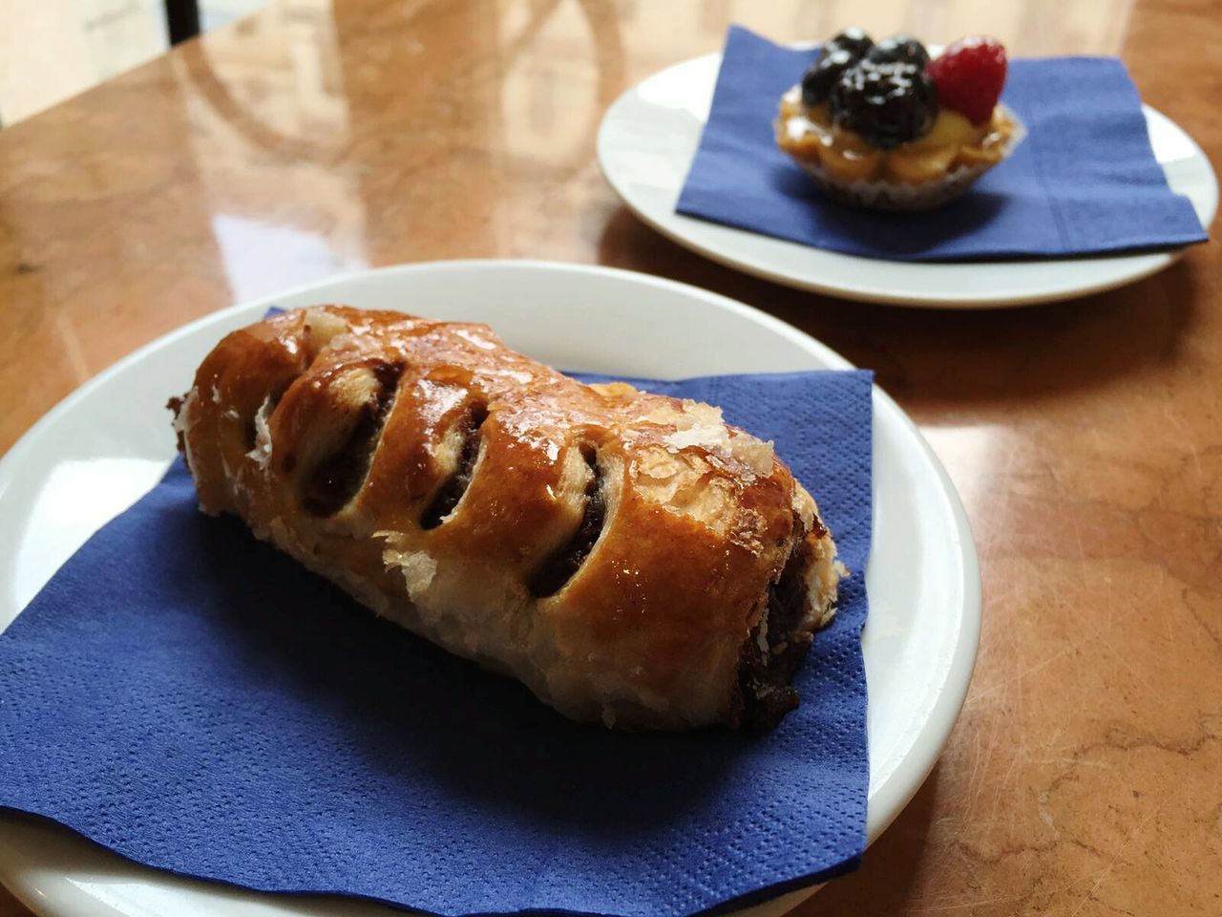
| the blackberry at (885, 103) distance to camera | 0.441 meters |
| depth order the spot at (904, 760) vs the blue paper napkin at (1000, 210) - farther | The blue paper napkin at (1000, 210) |
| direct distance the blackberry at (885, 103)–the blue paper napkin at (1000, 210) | 0.044 meters |
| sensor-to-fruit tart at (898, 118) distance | 0.441 meters |
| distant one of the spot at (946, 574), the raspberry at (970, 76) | The raspberry at (970, 76) |
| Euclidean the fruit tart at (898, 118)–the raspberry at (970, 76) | 0.024 meters |
